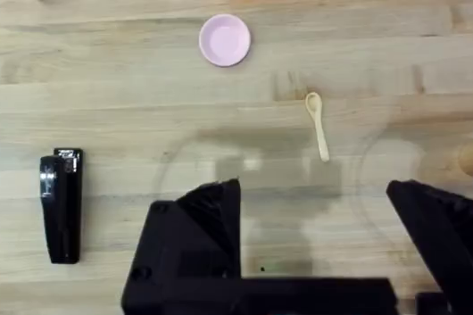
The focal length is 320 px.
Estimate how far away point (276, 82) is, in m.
0.513
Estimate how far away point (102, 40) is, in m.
0.514
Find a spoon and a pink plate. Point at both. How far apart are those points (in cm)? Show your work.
Spoon: pixel (313, 102), depth ≈ 51.4 cm
Pink plate: pixel (224, 31), depth ≈ 49.9 cm
Offset across the image ≈ 17.6 cm
Depth offset = 51.4 - 49.9 = 1.5 cm
Straight-line distance = √(offset across the image² + depth offset²) = √(17.6² + 1.5²) = 17.7 cm
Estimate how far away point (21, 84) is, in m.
0.517
